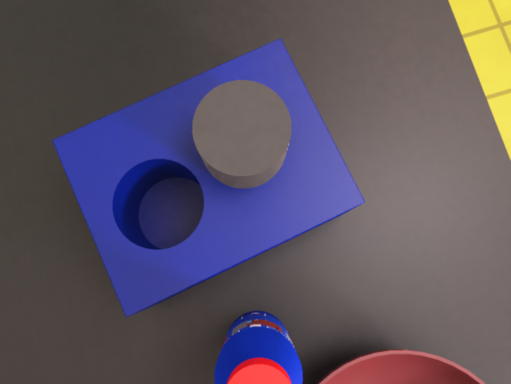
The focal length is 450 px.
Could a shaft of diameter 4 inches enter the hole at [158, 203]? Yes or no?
no
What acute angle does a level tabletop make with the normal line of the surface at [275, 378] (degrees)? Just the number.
90
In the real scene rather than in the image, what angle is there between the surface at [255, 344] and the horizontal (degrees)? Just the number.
71
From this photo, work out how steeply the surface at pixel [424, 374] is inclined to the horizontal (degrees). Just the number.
45
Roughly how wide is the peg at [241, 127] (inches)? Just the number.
2
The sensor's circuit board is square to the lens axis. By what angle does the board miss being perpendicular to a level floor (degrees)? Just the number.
81
